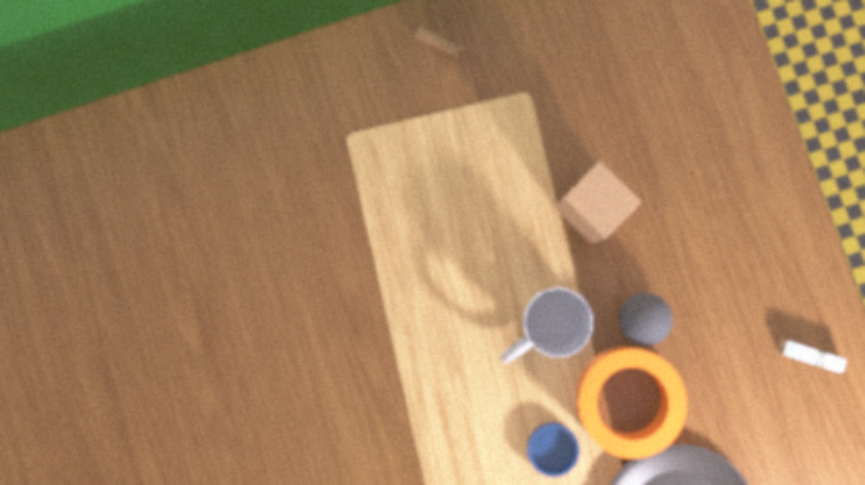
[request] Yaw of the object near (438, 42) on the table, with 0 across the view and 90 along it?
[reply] around 28 deg
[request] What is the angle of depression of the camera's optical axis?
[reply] around 86 deg
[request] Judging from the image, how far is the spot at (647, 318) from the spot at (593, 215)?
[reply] around 146 mm
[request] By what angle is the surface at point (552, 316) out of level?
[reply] around 0 deg
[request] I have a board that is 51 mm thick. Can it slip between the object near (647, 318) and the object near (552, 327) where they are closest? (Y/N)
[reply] N
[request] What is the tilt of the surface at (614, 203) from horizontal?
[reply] around 0 deg
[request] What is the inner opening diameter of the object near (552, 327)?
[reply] around 68 mm
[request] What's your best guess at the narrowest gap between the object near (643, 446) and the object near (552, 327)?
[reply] around 25 mm
